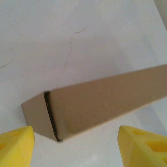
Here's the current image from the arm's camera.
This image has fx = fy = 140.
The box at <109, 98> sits 7.1 cm from the gripper's fingertips.
